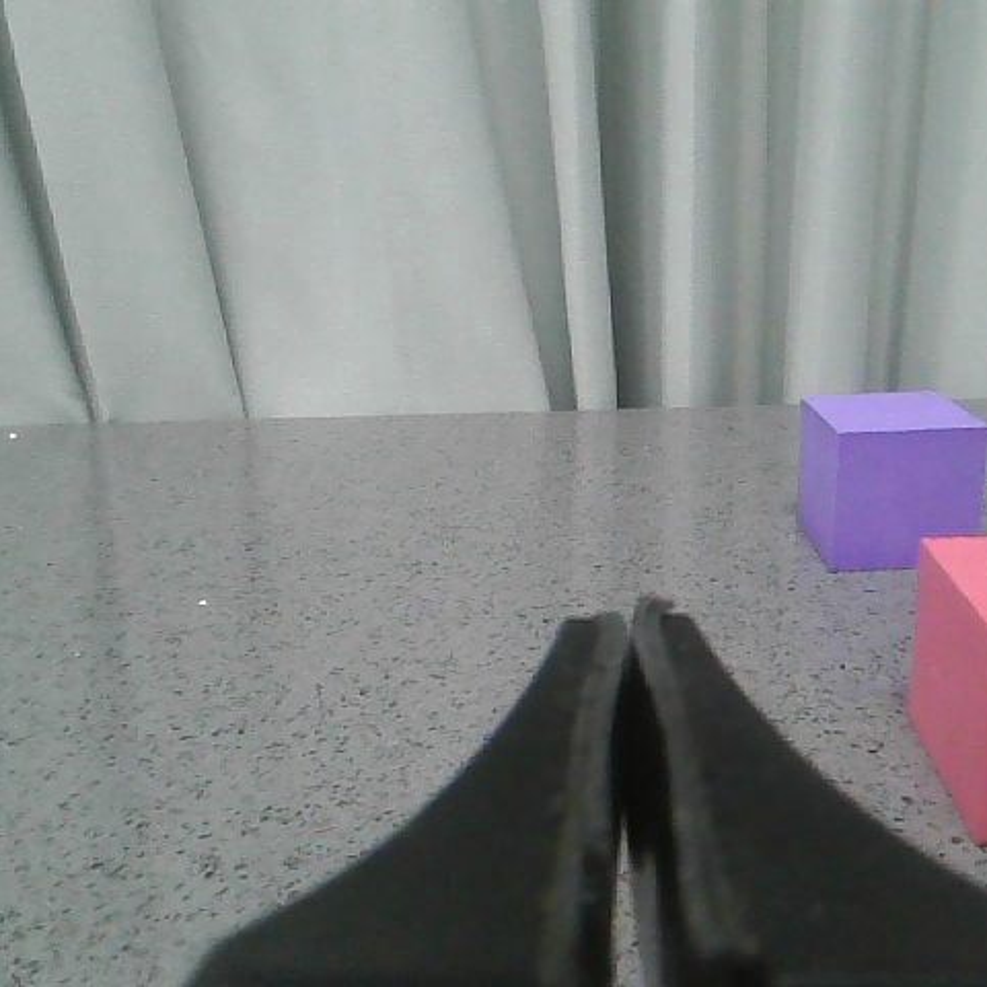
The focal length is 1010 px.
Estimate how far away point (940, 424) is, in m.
0.400
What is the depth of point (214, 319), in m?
0.641
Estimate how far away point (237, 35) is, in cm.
59.3
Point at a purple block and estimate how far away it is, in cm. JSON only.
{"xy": [895, 463], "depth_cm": 39.8}
